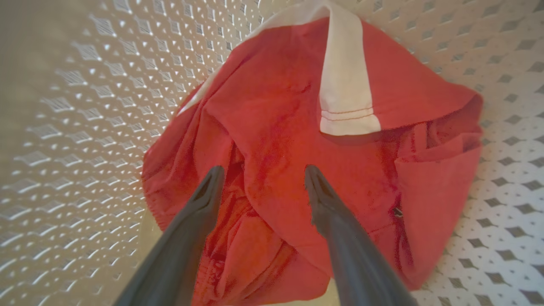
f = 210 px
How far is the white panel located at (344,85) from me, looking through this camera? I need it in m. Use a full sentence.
Looking through the camera, the white panel located at (344,85) is about 0.135 meters away.

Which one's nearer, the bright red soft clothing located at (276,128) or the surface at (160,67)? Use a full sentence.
Of the bright red soft clothing located at (276,128) and the surface at (160,67), the shallower in depth is the surface at (160,67).

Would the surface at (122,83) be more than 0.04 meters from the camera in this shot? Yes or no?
yes

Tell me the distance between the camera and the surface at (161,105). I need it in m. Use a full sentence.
The camera is separated from the surface at (161,105) by 0.126 meters.

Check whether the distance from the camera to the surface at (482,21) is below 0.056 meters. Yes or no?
no

